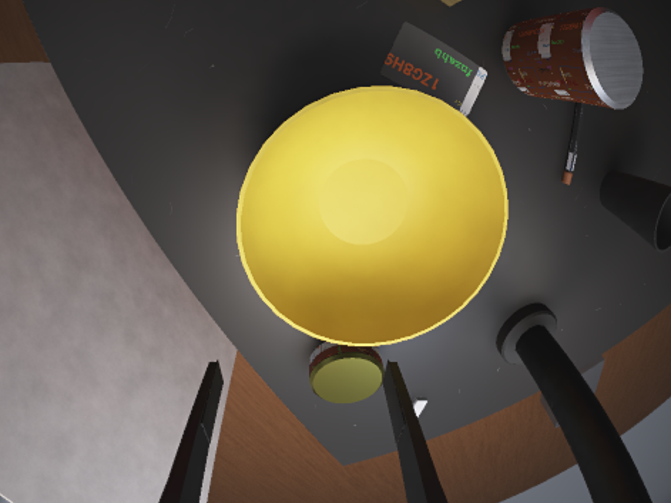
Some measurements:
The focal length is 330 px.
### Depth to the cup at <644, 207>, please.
9.0 inches.

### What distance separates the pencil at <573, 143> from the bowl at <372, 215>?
9.1 inches.

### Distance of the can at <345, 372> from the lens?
13.1 inches.

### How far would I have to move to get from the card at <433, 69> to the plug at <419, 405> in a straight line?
16.0 inches.

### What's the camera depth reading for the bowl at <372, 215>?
11.5 inches.

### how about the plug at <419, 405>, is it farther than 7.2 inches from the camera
Yep.

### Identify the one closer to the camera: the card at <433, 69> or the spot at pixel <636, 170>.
The card at <433, 69>.

